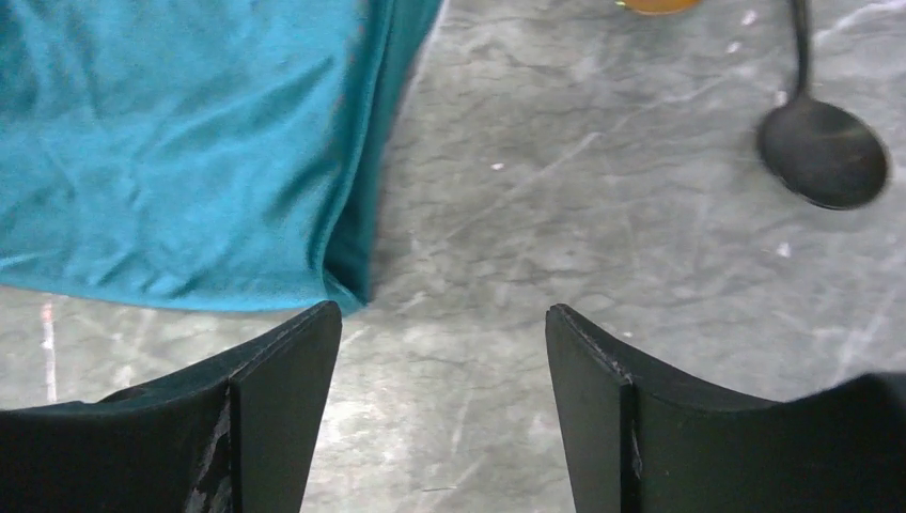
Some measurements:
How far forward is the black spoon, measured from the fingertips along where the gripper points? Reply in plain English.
Roughly 7.5 centimeters.

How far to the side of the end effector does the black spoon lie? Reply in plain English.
About 15.6 centimeters right.

